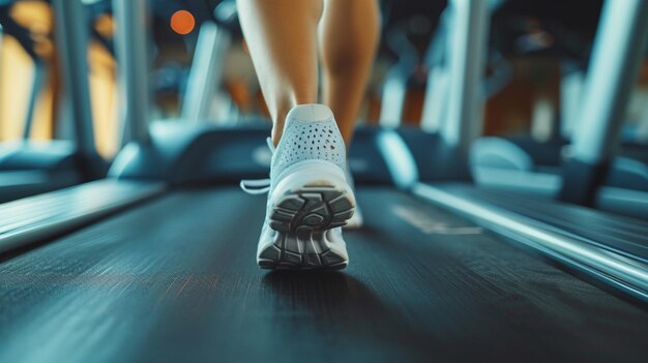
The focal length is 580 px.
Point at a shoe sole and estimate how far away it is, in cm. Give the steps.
Location: (308, 224)
Endpoints: (287, 268), (335, 167)
Size in pixels = √((335 - 287)² + (268 - 167)²) = 112 px
Physical size ≈ 11.3 cm
Depth = focal length × physical size / size in pixels = 580 × 11.3 / 112 = 58.5 cm
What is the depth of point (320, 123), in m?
0.626
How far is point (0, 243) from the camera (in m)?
0.720
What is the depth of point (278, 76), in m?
0.653
